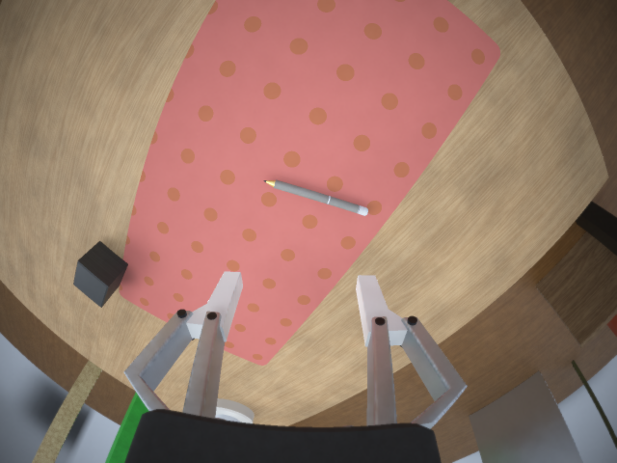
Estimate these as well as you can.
Which is farther from the spot the photo was taken from, the spot at pixel (167, 37) or the cube at (99, 273)?
Answer: cube at (99, 273)
How far off is the spot at pixel (58, 64) from whoever took this picture? Use cm. Round it. Digits only.
Answer: 17
Quick one: depth of the pen at (318, 197)? Use cm. Round it. Digits only.
Answer: 23
how far is the pen at (318, 197) from the cube at (99, 273) in real life
Use cm. Round it. Digits only.
Answer: 24
In this picture, how far from the camera is the spot at pixel (377, 201)? Use cm. Round it. Digits only.
Answer: 23
Let me know the depth of the spot at pixel (450, 26). Use cm. Round it. Digits only.
Answer: 16
